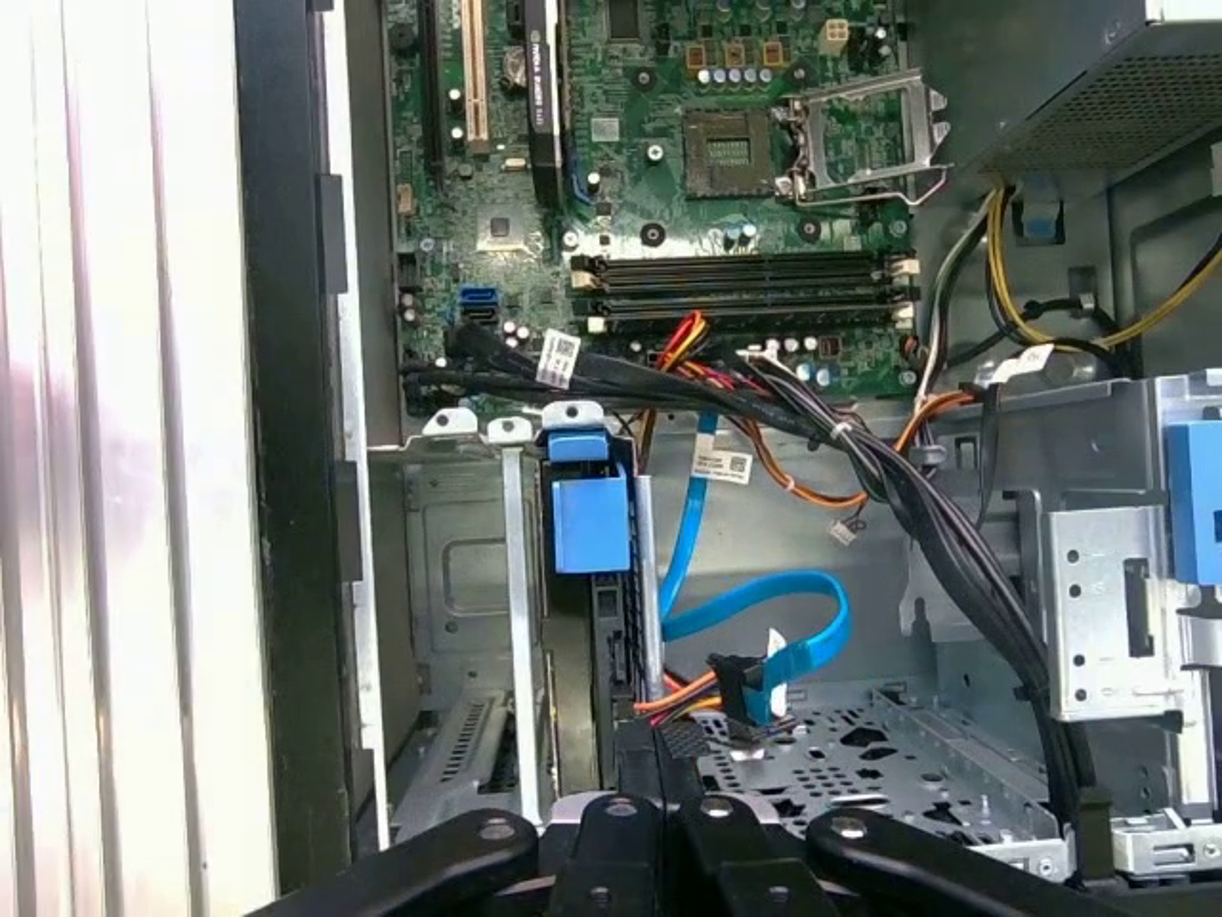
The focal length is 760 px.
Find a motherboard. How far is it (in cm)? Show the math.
Position in the image: (617, 167)
Opposite edges: (396, 199), (907, 199)
Apparent span = 907 - 396 = 511 px
True span ≈ 24.0 cm
Depth = focal length × true span / apparent span = 760 × 24.0 / 511 = 35.7 cm
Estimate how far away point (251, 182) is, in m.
0.19
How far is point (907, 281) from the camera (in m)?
0.36
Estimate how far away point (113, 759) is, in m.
0.36
